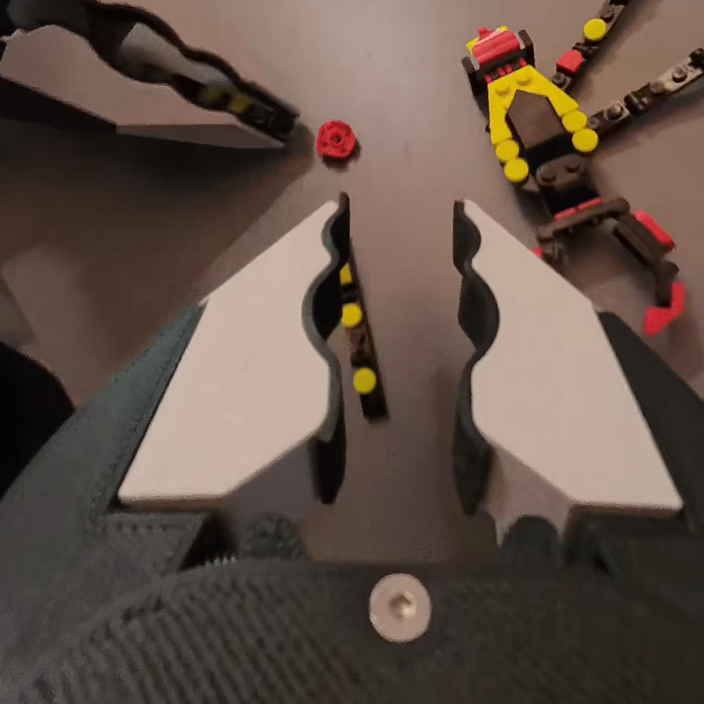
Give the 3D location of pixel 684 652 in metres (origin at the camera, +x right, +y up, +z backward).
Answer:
(0.031, -0.026, -0.051)

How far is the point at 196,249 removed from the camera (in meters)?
0.232

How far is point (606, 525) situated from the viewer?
6.4 cm

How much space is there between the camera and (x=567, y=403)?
0.248ft

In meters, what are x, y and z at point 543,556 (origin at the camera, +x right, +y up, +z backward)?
(0.022, -0.021, -0.061)

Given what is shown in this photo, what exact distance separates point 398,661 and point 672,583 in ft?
0.100

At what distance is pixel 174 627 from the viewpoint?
0.185 feet

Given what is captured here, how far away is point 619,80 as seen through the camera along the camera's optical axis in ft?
0.550

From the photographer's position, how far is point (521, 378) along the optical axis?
79mm

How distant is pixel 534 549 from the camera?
0.061 meters

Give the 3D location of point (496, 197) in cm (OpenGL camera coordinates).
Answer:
(5.6, 5.9, -18.2)

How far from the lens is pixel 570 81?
17.0 centimetres

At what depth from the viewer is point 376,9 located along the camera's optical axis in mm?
212
